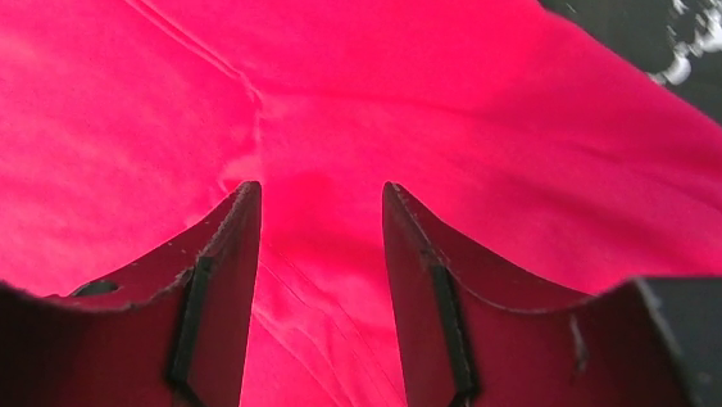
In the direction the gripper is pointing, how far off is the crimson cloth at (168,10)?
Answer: approximately 80 millimetres
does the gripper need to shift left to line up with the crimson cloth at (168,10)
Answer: yes
